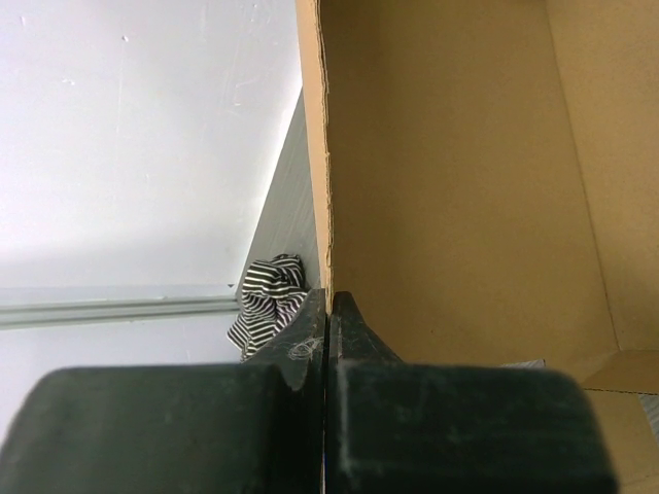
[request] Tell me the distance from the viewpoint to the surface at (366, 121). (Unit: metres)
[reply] Close to 0.198 m.
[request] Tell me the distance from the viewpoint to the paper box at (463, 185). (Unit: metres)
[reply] Close to 0.213 m.
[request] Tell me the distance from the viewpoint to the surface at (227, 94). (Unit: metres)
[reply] Close to 0.580 m.
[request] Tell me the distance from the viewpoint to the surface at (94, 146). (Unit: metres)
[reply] Close to 0.561 m.
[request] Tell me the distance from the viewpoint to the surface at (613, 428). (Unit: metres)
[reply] Close to 0.220 m.
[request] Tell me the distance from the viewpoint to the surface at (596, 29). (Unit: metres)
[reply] Close to 0.234 m.
